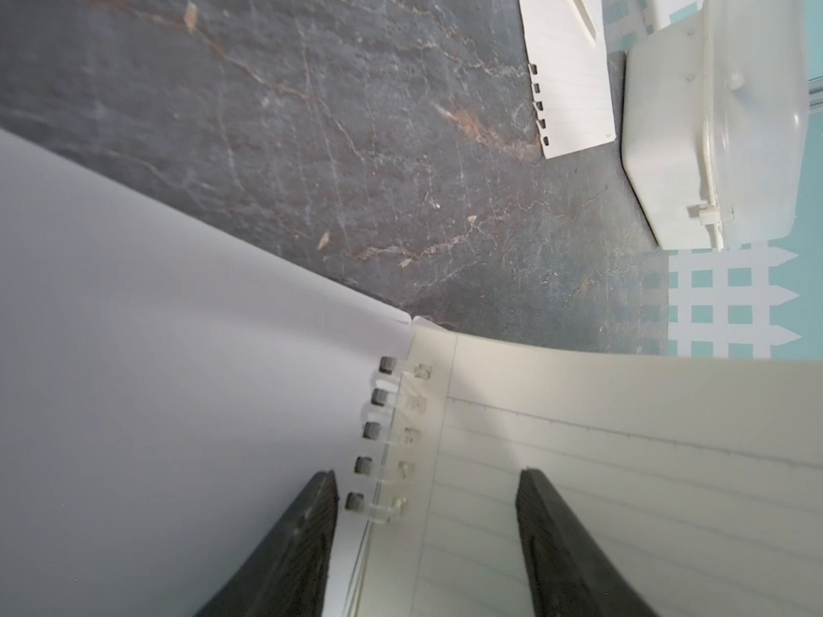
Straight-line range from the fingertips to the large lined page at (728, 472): 7.3 cm.
